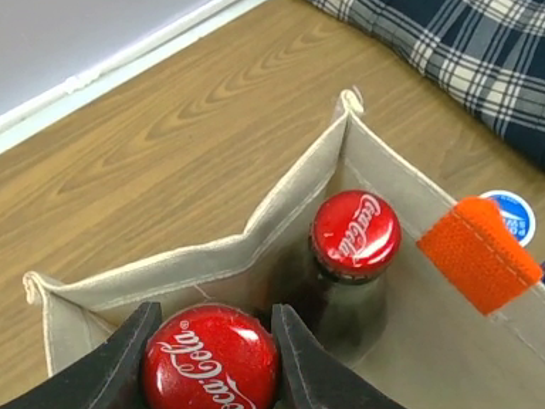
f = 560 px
How much further from the camera does point (435, 176) appear to be than the cap at (210, 374)? A rough figure will do.
Answer: Roughly 39 cm farther from the camera.
How much further from the camera does point (36, 233) appear to be than point (223, 256)? A rough figure will do.
Answer: Roughly 26 cm farther from the camera.
From where this photo was taken, how far away is point (134, 219)? A rough figure will do.
Answer: Point (134, 219) sits about 47 cm away.
At what distance from the camera does point (481, 235) appear? A rough figure will do.
Answer: That's 20 cm.
